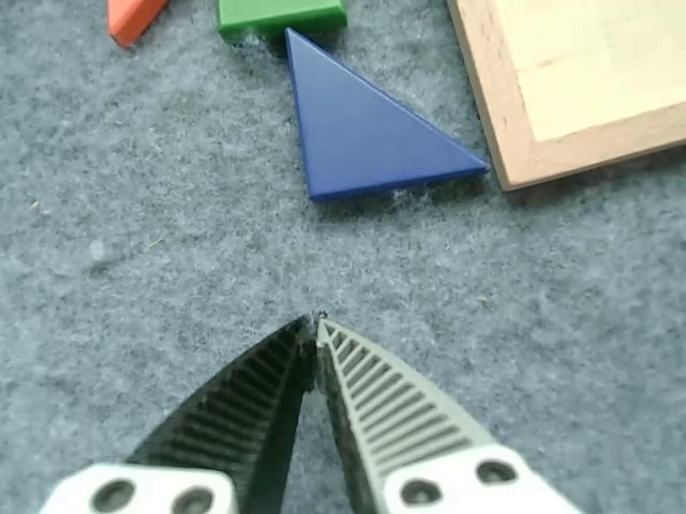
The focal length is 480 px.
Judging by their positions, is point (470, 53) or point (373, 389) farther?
point (470, 53)

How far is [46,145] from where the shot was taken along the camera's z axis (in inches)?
5.70

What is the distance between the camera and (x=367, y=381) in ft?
0.328

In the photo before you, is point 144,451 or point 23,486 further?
point 23,486

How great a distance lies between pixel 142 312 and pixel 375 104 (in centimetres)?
8.8

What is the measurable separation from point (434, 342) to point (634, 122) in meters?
0.075

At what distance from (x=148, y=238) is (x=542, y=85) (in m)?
0.115

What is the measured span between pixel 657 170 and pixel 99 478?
14.3 centimetres

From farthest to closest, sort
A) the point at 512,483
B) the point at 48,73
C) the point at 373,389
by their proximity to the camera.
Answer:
the point at 48,73 > the point at 373,389 > the point at 512,483

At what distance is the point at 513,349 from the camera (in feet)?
0.424

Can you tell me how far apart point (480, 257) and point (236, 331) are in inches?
2.79

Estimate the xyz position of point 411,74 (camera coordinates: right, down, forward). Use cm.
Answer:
(1.9, -5.1, 13.6)

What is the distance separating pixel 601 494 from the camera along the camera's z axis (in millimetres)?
125

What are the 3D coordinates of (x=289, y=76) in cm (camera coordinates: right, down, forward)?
(-1.5, -5.2, 13.9)

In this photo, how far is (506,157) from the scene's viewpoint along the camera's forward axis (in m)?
0.123

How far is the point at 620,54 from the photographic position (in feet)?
0.420

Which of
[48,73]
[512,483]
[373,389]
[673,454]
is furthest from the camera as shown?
[48,73]

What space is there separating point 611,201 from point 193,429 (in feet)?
0.381

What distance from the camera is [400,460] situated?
0.079m

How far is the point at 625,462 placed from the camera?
125 millimetres

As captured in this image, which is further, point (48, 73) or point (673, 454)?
point (48, 73)

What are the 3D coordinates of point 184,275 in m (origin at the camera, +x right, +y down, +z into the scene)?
(-0.045, 0.005, 0.139)

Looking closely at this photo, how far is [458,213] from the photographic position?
5.23 inches
